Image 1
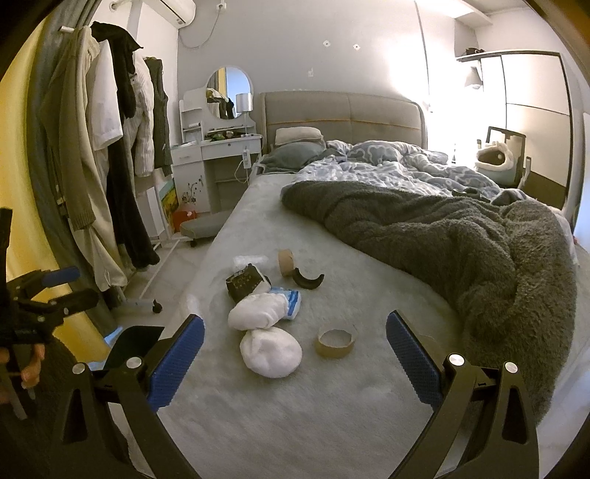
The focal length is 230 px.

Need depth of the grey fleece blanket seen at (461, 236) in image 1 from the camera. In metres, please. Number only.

0.256

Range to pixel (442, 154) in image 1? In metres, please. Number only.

1.426

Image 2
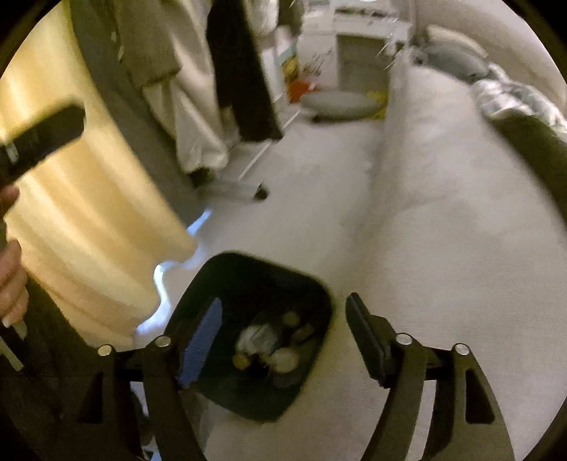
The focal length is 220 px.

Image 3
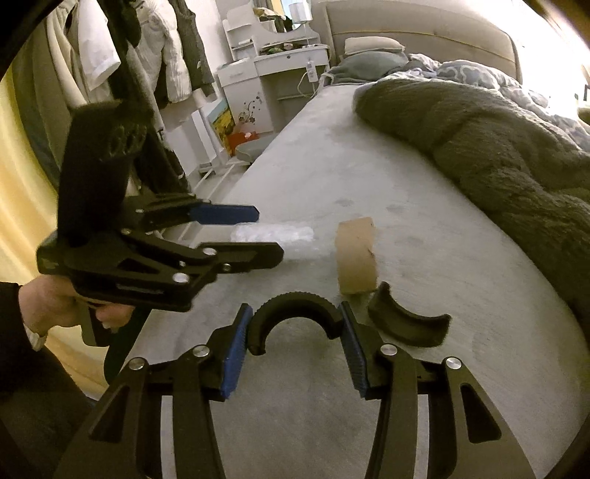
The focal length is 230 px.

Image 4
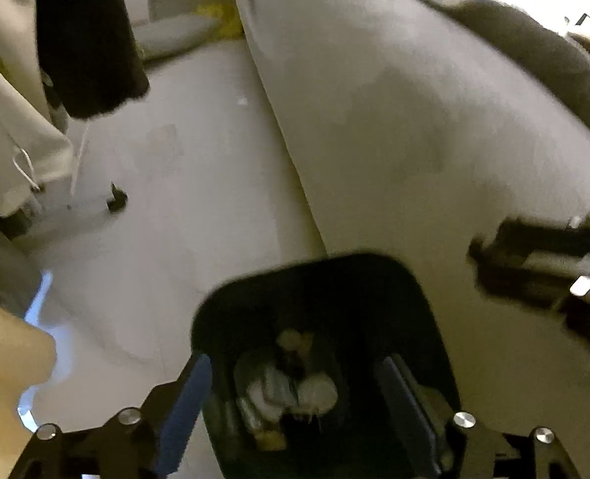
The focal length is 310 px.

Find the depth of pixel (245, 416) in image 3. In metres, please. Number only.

0.105

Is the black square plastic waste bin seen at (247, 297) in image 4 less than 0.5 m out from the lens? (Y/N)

Y

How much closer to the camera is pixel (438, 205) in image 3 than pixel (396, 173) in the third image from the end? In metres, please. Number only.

0.065

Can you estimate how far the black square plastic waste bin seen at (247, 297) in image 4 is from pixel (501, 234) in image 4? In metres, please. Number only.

0.196

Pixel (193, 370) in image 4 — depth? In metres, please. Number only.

0.095

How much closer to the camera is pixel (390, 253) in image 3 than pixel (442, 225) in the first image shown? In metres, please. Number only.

0.147

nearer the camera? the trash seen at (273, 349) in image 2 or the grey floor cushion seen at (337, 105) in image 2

trash

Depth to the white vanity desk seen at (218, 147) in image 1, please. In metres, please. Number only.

1.571

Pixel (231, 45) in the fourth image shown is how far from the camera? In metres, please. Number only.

1.023

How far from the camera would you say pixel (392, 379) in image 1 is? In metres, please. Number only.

0.201

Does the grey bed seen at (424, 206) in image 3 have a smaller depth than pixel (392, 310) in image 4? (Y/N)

Y

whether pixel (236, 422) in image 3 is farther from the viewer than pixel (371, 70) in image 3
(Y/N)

N

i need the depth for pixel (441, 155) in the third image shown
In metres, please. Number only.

0.209

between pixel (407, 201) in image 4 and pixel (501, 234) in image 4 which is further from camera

pixel (407, 201) in image 4

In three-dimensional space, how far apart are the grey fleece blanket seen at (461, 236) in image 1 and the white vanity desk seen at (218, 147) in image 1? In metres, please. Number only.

1.734

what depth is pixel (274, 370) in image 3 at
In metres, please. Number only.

0.124

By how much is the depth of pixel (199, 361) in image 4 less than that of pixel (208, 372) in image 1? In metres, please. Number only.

0.118

